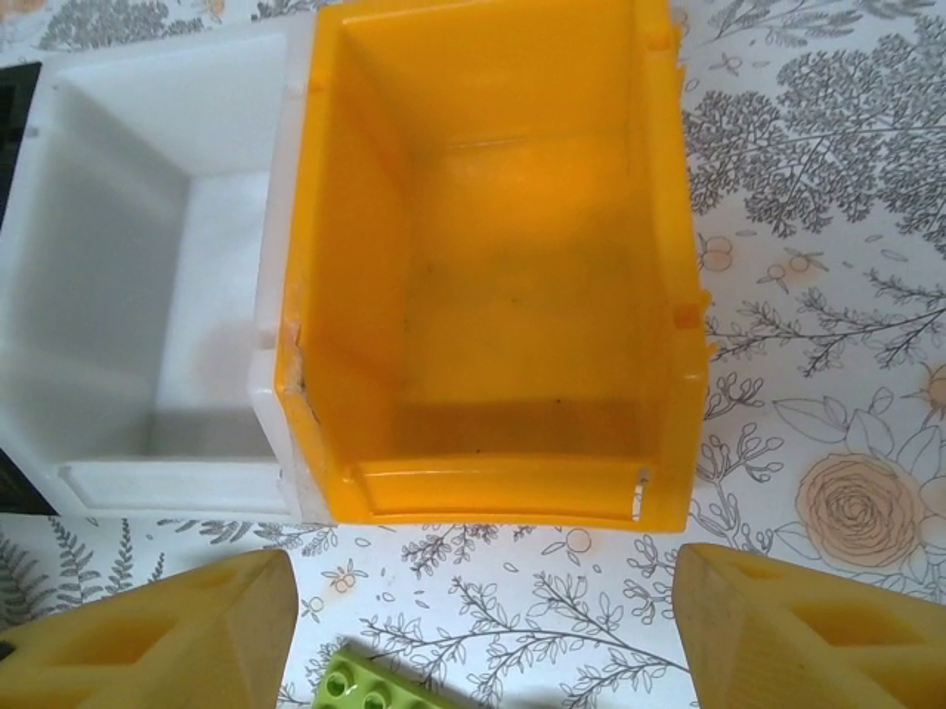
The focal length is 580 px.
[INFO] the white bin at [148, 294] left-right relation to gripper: Left
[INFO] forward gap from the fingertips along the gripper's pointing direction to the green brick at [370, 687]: 6.9 cm
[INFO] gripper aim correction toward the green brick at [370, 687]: 4.0 cm left, 12.8 cm down
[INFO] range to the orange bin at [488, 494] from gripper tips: 9.7 cm
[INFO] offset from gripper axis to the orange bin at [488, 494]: 0.3 cm right, 5.0 cm down
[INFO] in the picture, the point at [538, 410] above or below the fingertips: Above
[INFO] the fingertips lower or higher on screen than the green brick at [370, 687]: Higher
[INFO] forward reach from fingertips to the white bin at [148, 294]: 18.3 cm
